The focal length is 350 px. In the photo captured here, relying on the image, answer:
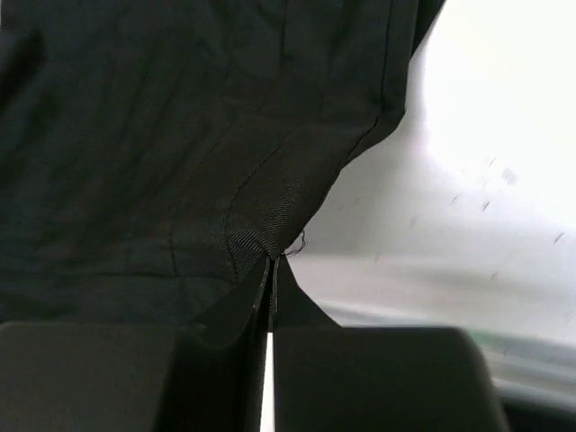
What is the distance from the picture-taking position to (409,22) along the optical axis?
22.5 centimetres

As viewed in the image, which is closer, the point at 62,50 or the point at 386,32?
the point at 386,32

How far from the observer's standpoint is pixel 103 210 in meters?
0.313

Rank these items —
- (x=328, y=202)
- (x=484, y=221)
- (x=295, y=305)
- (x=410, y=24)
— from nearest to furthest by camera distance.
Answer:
(x=295, y=305) < (x=410, y=24) < (x=484, y=221) < (x=328, y=202)

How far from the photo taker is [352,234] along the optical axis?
316 millimetres

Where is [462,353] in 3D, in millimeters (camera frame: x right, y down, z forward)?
(16, 12, 32)

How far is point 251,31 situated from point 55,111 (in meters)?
0.221

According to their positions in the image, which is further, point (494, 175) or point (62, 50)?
point (62, 50)

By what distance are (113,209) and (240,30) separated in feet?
0.601

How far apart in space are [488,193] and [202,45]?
249 millimetres

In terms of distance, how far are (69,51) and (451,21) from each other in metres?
0.334

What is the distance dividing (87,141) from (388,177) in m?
0.277

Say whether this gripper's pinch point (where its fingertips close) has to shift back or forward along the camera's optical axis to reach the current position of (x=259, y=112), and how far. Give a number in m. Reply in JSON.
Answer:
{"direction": "forward", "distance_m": 0.119}

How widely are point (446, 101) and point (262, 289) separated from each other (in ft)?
0.726

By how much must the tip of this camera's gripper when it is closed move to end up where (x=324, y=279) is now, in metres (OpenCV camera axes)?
(0.041, 0.040, 0.193)

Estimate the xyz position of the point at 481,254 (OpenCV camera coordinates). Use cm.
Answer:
(15.0, 2.5, 27.2)

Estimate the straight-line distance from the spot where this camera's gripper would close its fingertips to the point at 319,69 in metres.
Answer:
0.160

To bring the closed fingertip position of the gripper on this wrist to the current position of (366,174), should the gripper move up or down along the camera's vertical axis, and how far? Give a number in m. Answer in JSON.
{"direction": "up", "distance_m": 0.056}

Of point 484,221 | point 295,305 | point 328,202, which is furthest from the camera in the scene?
point 328,202

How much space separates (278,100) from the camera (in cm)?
26.3

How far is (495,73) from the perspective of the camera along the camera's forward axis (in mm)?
236

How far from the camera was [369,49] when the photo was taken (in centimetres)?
23.3

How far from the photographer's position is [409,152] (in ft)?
0.903

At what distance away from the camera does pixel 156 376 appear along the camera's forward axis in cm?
3.0

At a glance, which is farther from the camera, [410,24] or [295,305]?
[410,24]

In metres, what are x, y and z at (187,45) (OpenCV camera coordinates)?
(-0.083, -0.144, 0.287)

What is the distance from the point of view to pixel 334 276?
13.26 inches
